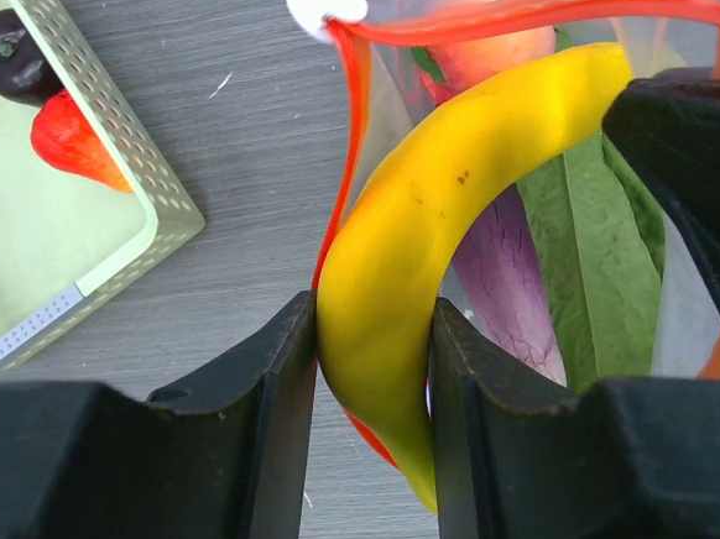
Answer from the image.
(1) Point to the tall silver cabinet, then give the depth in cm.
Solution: I can't tell, because I don't see any tall silver cabinet.
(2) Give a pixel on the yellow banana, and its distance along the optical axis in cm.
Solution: (401, 236), 12.0 cm
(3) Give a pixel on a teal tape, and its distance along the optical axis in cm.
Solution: I can't see the teal tape here.
